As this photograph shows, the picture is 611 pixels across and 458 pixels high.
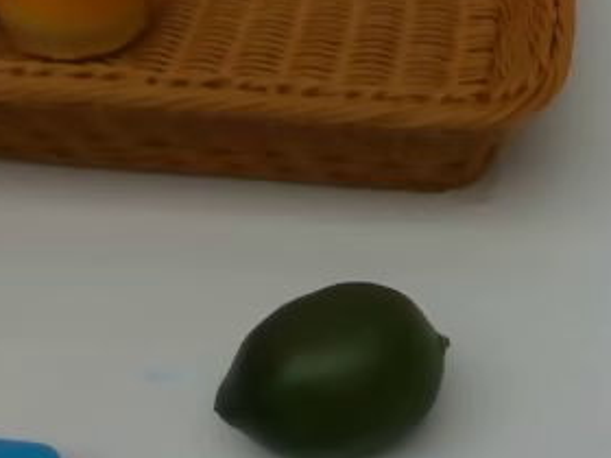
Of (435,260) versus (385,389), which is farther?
(435,260)

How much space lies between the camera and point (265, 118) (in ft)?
1.59

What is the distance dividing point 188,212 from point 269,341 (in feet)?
0.39

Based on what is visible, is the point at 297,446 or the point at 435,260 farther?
the point at 435,260

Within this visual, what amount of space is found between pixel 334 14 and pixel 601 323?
0.695 ft

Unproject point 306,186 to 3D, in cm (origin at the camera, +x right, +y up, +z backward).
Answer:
(0.0, 1.7, -54.1)

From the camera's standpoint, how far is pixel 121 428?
0.46 metres

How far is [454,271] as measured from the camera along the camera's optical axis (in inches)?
19.83

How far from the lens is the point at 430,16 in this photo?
0.61 meters

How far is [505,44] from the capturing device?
572mm

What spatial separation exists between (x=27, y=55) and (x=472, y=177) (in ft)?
0.70

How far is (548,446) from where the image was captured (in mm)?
444

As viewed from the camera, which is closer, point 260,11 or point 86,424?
point 86,424

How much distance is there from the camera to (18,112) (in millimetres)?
521

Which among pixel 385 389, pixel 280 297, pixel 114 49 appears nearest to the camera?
pixel 385 389

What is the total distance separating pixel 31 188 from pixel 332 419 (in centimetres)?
19.2

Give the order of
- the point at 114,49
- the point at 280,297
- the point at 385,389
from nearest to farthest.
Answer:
the point at 385,389
the point at 280,297
the point at 114,49

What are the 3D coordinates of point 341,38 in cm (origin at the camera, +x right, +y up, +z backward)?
(1.7, 8.6, -60.3)

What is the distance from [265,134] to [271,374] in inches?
4.65

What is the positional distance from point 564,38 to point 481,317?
109mm

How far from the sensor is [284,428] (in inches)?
16.71

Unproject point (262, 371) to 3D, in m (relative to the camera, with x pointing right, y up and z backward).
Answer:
(-0.014, -0.046, -0.424)

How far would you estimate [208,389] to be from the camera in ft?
1.55
